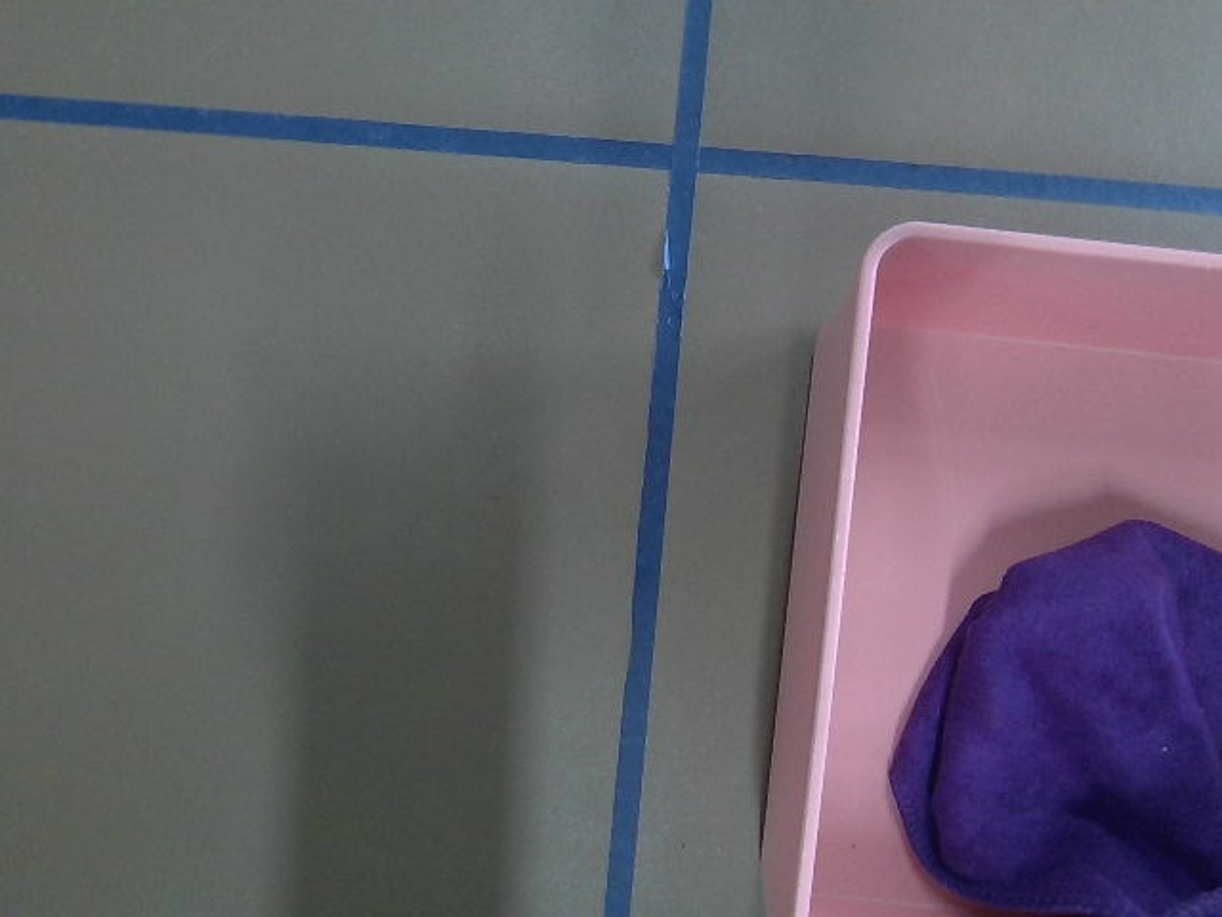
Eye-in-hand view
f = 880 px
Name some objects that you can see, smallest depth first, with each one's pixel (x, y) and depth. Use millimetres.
- purple cloth: [1060, 751], 317 mm
- pink plastic bin: [984, 402], 339 mm

